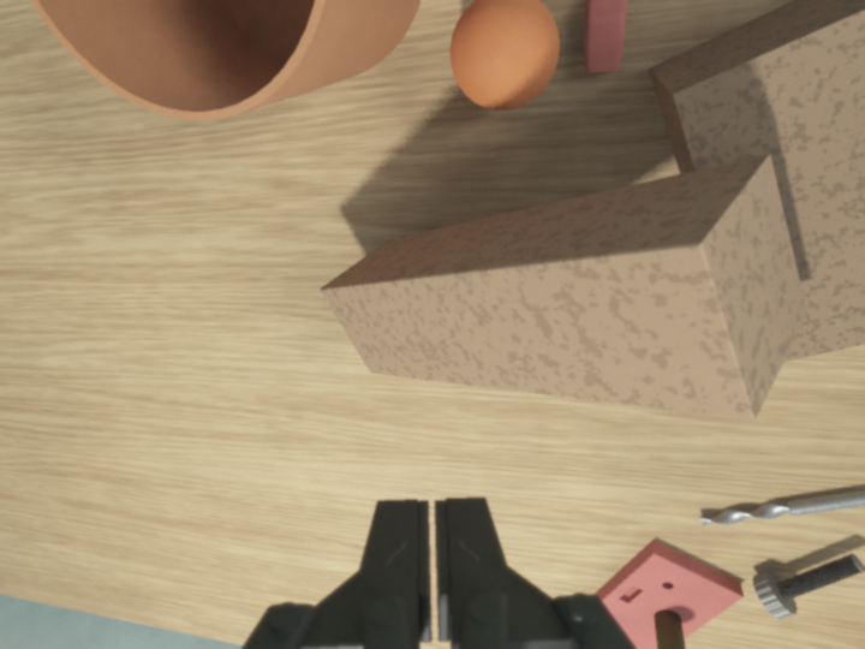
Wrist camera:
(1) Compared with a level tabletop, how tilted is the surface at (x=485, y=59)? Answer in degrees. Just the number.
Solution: 10
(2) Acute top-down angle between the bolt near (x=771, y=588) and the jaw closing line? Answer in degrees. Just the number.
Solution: 53
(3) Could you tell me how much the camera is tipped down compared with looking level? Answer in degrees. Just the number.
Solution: 57
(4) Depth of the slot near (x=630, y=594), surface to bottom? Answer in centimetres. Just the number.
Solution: 0.4
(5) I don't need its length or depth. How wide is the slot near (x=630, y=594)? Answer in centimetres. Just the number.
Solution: 0.7
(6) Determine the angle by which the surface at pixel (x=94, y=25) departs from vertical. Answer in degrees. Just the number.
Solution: 0
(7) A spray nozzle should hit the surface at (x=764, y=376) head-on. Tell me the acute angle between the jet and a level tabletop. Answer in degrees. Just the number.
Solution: 29
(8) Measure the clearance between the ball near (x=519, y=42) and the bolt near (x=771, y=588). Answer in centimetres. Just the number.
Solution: 28.6
